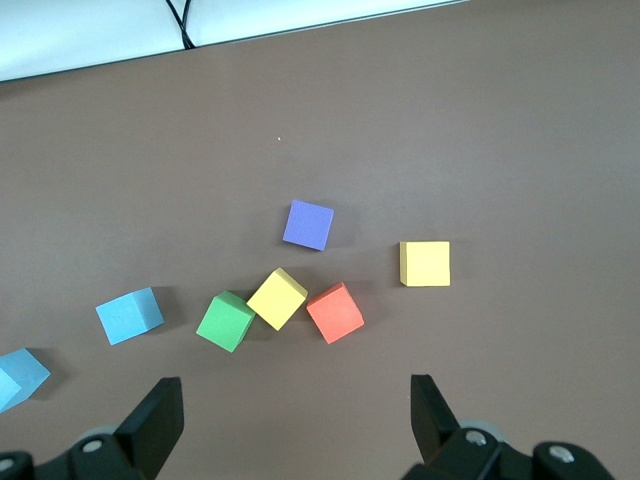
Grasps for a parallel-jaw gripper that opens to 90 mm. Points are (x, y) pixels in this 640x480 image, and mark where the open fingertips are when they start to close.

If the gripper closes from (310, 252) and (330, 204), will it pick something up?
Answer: Yes

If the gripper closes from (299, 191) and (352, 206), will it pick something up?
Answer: No

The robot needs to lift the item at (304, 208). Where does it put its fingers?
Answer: [[283, 218], [336, 232]]

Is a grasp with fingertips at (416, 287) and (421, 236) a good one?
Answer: Yes

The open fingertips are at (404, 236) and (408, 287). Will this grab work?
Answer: Yes

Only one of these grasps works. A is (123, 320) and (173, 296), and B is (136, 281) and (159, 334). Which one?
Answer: B

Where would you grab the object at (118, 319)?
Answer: [[125, 342], [139, 285]]

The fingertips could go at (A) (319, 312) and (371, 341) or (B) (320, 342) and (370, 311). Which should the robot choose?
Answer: B

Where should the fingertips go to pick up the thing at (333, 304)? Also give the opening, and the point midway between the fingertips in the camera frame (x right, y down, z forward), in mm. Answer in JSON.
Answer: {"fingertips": [[312, 324], [359, 297]], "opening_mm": 83, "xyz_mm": [20, 104, 580]}

